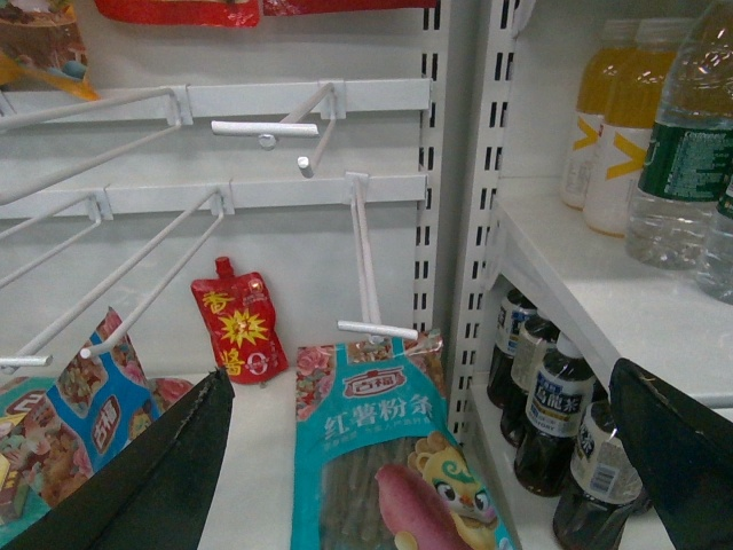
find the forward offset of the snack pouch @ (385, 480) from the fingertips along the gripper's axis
8.2in.

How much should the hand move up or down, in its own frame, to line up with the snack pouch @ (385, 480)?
Down 12.2in.

